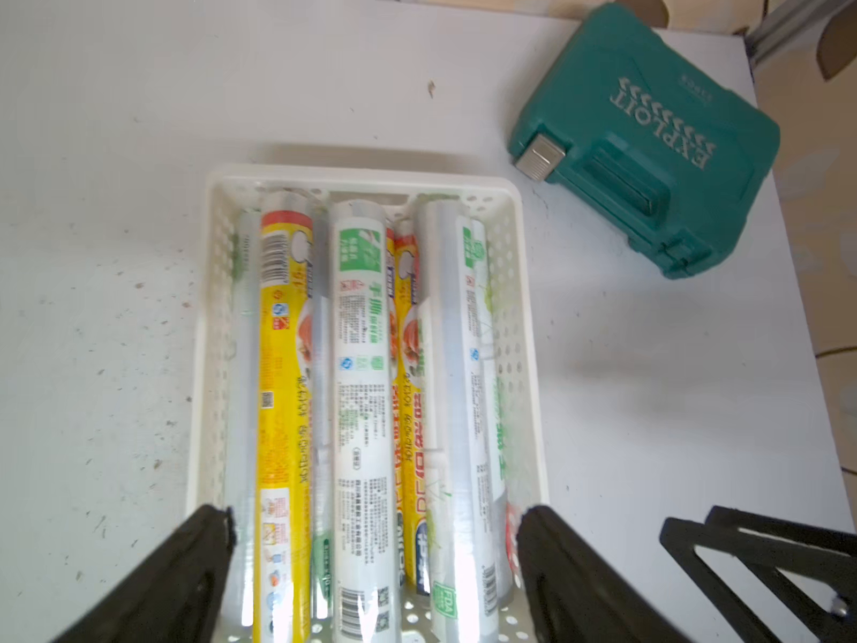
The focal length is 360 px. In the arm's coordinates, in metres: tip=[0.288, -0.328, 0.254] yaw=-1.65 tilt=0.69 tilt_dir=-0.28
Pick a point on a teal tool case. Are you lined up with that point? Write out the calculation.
Teal tool case: pixel (629, 130)
Going straight down, the gripper lands at: (337, 444)
Offset right in the picture ≈ 0.286 m
Offset up in the picture ≈ 0.276 m
Picture right, in the arm's axes = (cos(yaw), sin(yaw)) = (cos(-1.65), sin(-1.65)) = (-0.079, -0.997)
Picture up, in the arm's axes = (-sin(yaw), cos(yaw)) = (0.997, -0.079)
Move = offset right × picture right + offset up × picture up = 0.286 × (-0.079, -0.997) + 0.276 × (0.997, -0.079) = (0.253, -0.307) m
New position = tip + move = (0.288, -0.328) + (0.253, -0.307) = (0.541, -0.635) m
Distance to move = √(0.253² + (-0.307)²) = 0.398 m
Lined up (within 0.02 m)? 0.398 ≥ 0.02, so no
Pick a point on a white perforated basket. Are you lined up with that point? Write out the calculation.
White perforated basket: pixel (239, 184)
Going straight down, the gripper lands at: (337, 444)
Offset right in the picture ≈ -0.080 m
Offset up in the picture ≈ 0.185 m
Picture right, in the arm's axes = (cos(yaw), sin(yaw)) = (cos(-1.65), sin(-1.65)) = (-0.079, -0.997)
Picture up, in the arm's axes = (-sin(yaw), cos(yaw)) = (0.997, -0.079)
Move = offset right × picture right + offset up × picture up = -0.080 × (-0.079, -0.997) + 0.185 × (0.997, -0.079) = (0.191, 0.065) m
New position = tip + move = (0.288, -0.328) + (0.191, 0.065) = (0.479, -0.263) m
Distance to move = √(0.191² + 0.065²) = 0.202 m
Lined up (within 0.02 m)? 0.202 ≥ 0.02, so no
